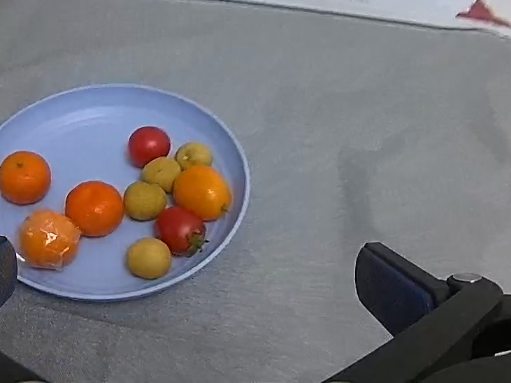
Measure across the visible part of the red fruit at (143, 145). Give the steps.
Actual size ≈ 3.1 cm
Endpoints: (129, 153), (166, 134)
Size in the image = √((166 − 129)² + (153 − 134)²) = 42 px
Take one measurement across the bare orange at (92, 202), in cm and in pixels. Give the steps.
Actual size ≈ 3.8 cm
Endpoints: (77, 185), (115, 228)
Size in the image = √((115 − 77)² + (228 − 185)²) = 57 px
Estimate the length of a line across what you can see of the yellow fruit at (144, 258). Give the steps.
Actual size ≈ 2.7 cm
Endpoints: (126, 258), (170, 258)
Size in the image = 170 − 126 = 44 px
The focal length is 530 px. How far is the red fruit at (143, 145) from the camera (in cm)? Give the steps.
Distance = focal length × actual size / size in the image = 530 × 3.1 / 42 = 39.1 cm
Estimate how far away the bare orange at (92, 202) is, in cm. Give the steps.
Distance = focal length × actual size / size in the image = 530 × 3.8 / 57 = 35.3 cm
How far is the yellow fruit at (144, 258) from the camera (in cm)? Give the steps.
Distance = focal length × actual size / size in the image = 530 × 2.7 / 44 = 32.5 cm
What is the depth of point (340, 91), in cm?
46.2
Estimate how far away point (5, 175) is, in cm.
35.0
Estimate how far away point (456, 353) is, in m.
0.07
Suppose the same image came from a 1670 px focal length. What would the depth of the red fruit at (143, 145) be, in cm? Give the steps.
Distance = focal length × actual size / size in the image = 1670 × 3.1 / 42 = 123.3 cm
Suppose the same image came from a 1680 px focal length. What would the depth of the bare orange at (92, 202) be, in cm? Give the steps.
Distance = focal length × actual size / size in the image = 1680 × 3.8 / 57 = 112.0 cm
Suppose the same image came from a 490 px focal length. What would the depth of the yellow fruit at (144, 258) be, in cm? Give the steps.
Distance = focal length × actual size / size in the image = 490 × 2.7 / 44 = 30.1 cm
